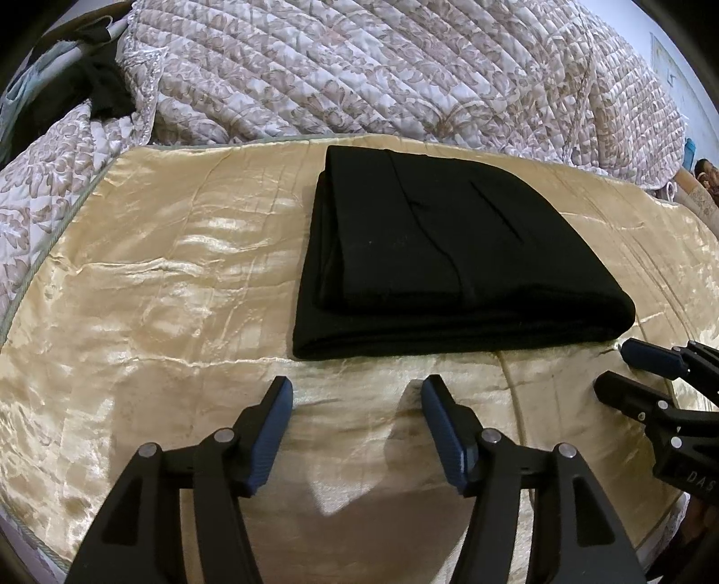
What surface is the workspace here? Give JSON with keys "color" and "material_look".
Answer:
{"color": "gold", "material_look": "shiny satin-like fabric"}
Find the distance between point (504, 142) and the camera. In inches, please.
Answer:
14.5
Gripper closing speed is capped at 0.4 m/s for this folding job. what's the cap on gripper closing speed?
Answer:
0.4 m/s
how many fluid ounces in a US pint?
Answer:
16 fluid ounces
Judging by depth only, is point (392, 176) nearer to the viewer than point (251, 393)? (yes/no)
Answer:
no
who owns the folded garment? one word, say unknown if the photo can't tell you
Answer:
Unknown
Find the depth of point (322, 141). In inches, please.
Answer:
12.5
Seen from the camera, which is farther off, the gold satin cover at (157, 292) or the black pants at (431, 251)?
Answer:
gold satin cover
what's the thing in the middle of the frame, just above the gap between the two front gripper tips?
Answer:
folded black cloth, likely clothing
